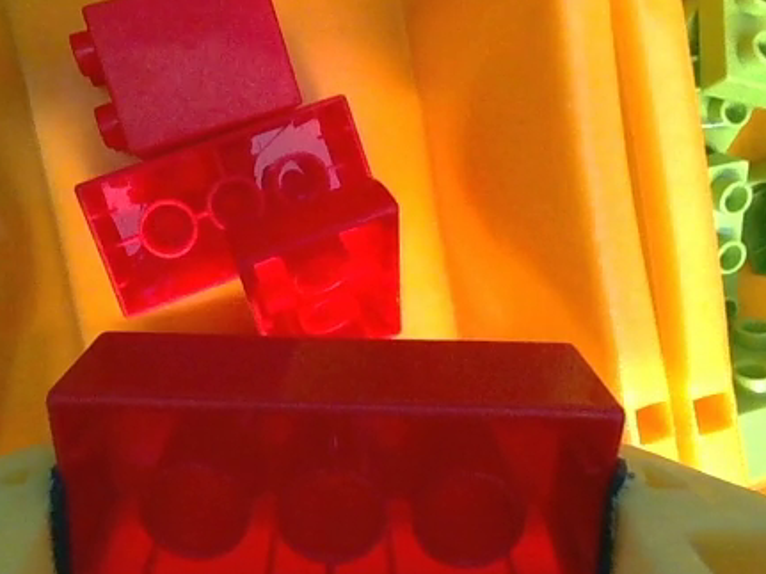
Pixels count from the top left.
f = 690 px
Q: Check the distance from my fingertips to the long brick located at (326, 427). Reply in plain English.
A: Around 2.7 cm to the long brick located at (326, 427).
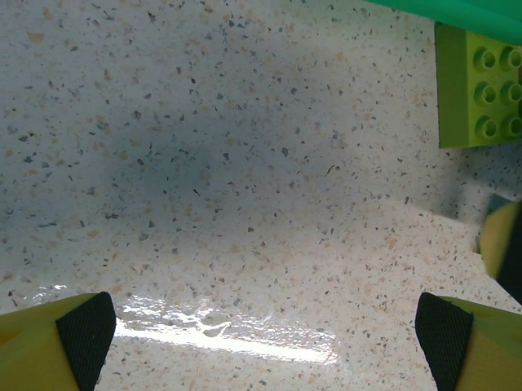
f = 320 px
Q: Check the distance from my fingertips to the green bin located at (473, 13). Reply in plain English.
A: Around 14.7 cm to the green bin located at (473, 13).
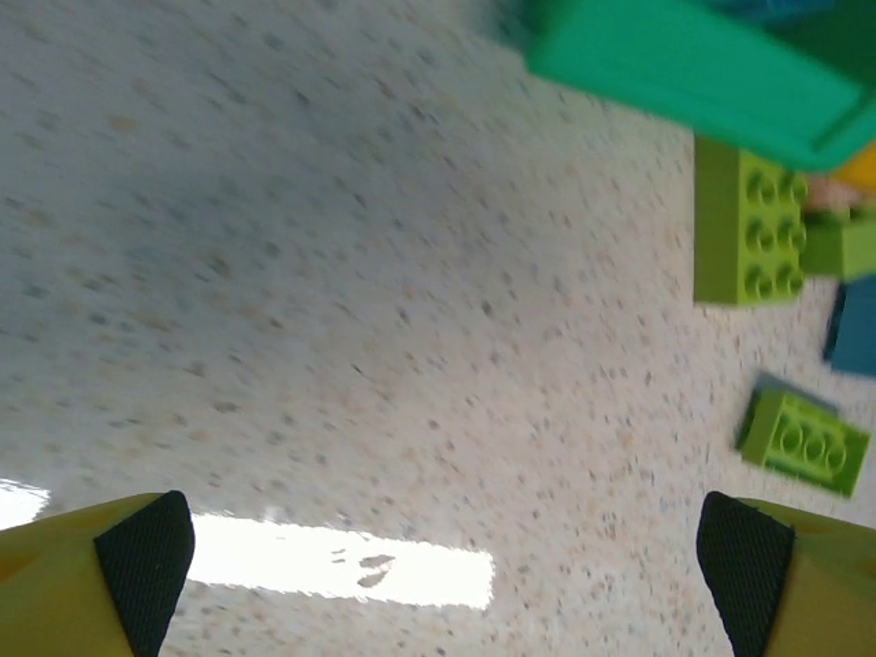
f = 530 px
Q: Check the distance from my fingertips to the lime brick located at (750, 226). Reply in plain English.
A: Around 15.6 cm to the lime brick located at (750, 226).
